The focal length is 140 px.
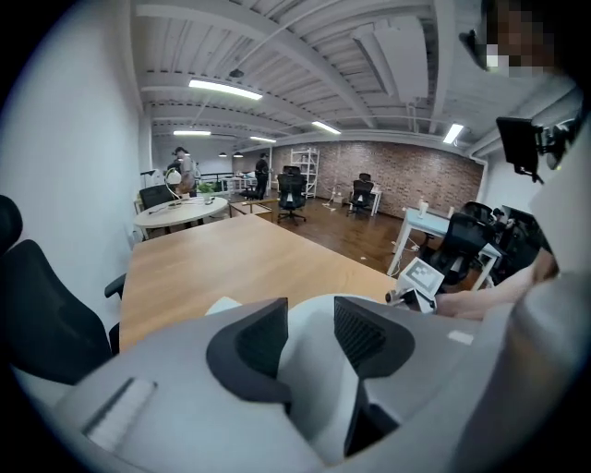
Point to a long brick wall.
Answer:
[406,175]

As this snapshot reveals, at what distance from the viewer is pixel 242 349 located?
0.06 m

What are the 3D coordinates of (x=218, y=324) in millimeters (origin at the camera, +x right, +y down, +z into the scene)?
(-41, 48, 59)

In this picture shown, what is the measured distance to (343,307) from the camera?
91 millimetres

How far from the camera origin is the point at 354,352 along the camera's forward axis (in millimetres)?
78

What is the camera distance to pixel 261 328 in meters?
0.07

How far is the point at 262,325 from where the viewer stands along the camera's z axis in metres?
0.07

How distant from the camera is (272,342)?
0.264 ft

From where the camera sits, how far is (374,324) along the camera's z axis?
63 mm

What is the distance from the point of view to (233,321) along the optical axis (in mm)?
64

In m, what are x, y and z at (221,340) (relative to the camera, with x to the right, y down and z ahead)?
(-0.035, 0.050, 0.051)
